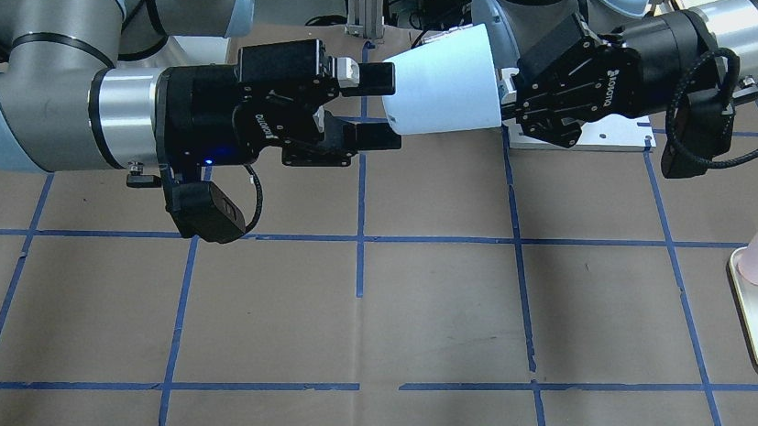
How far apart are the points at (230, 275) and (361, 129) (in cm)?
46.8
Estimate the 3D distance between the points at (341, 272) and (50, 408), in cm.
41.9
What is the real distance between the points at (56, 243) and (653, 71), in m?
0.845
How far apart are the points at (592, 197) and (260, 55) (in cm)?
72.4
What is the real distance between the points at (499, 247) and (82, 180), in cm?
65.6
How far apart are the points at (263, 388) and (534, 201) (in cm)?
51.3
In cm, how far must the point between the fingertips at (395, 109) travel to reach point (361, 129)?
5.4
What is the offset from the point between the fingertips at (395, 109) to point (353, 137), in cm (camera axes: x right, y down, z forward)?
-3.6, 1.1, 4.5
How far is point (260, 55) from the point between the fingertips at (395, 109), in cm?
11.1
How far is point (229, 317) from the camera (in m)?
0.899
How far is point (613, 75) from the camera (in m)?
0.507
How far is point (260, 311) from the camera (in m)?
0.903
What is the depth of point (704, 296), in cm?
94.5
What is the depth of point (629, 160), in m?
1.078
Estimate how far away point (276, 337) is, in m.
0.884
